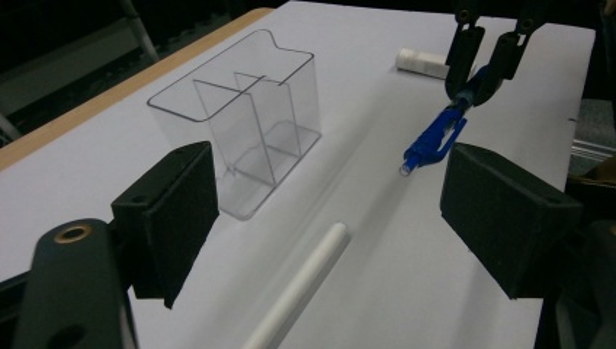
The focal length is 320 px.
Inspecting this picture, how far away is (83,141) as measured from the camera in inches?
14.88

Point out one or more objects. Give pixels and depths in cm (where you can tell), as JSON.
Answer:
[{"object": "tube", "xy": [305, 284], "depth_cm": 21.1}, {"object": "clear box", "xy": [240, 124]}, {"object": "short white cylinder", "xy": [422, 61], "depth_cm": 37.3}, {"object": "pen", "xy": [435, 138], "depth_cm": 15.7}]

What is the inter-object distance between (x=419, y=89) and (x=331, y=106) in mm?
104

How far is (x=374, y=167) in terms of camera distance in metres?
0.288

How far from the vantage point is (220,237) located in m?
0.256

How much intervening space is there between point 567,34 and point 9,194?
2.254 ft

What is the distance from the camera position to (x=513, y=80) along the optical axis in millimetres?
354

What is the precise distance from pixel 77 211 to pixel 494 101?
1.423 ft

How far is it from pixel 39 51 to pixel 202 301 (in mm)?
2054

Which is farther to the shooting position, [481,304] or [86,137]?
[86,137]

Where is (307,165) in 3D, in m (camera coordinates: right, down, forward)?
(-0.001, -0.009, 0.301)

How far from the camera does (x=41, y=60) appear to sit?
1423mm

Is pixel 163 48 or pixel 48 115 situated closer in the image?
pixel 48 115

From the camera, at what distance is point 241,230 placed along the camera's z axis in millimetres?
257

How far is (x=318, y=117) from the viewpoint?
30.8cm

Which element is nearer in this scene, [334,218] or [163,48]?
[334,218]

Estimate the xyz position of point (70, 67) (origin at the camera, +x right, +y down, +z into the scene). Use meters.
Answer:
(-1.154, -0.520, 1.519)

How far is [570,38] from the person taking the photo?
403mm
